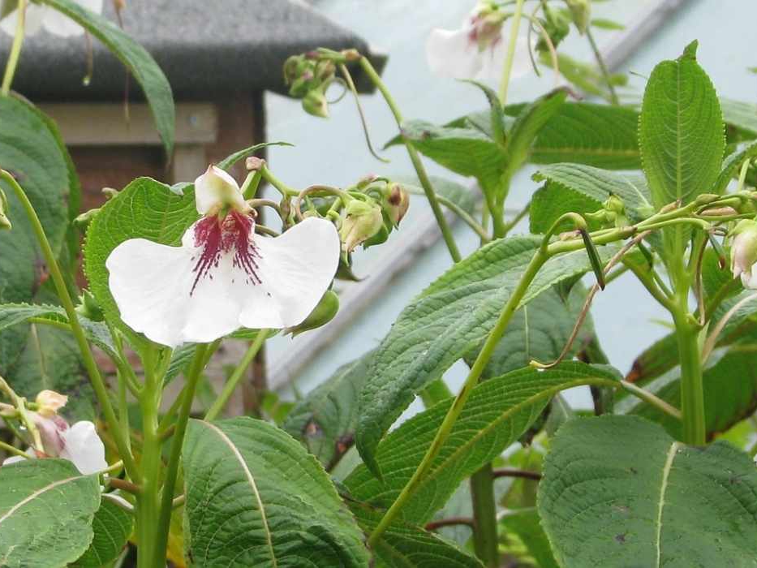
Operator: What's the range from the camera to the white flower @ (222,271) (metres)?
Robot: 0.475 metres
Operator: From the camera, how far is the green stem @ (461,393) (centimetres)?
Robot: 51.8 centimetres
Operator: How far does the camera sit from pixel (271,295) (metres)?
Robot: 0.470 metres
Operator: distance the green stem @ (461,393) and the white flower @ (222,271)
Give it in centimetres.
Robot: 8.0 centimetres
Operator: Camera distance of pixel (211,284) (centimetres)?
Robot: 47.3 centimetres
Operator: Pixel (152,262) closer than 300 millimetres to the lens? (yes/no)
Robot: no
